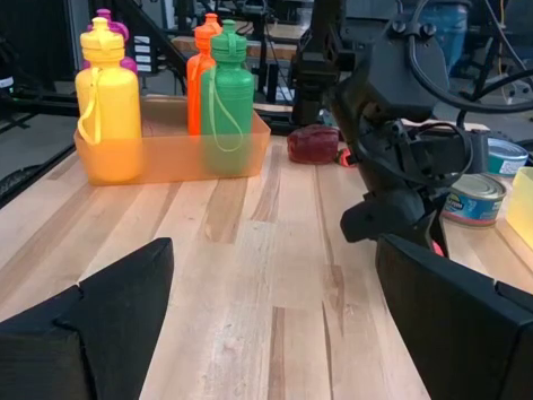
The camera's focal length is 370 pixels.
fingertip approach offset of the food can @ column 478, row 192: 31.6 cm
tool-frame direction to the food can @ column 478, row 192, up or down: down
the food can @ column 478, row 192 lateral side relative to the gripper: right
